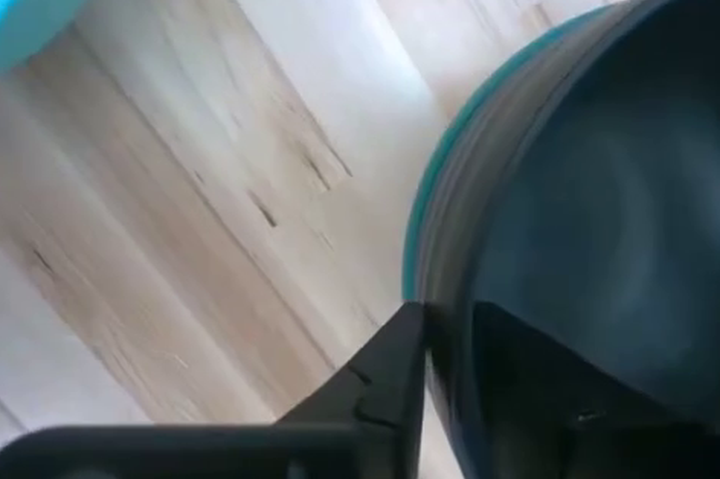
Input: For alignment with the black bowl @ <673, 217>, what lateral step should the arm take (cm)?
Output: 7 centimetres right
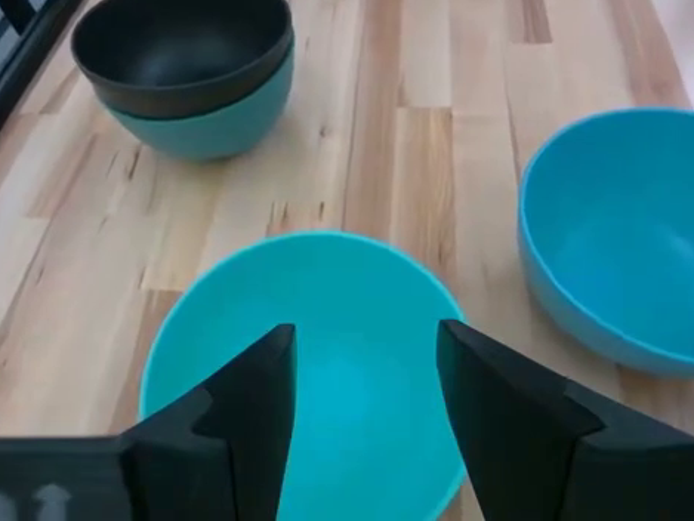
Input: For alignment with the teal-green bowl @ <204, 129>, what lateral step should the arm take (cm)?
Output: 9 centimetres left
